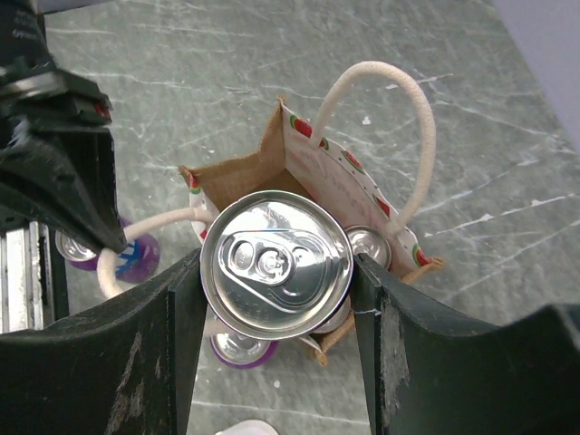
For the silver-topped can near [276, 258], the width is 5.4 cm.
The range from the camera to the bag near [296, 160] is 43.1 cm.
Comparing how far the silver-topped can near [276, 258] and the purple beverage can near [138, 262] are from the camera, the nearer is the silver-topped can.
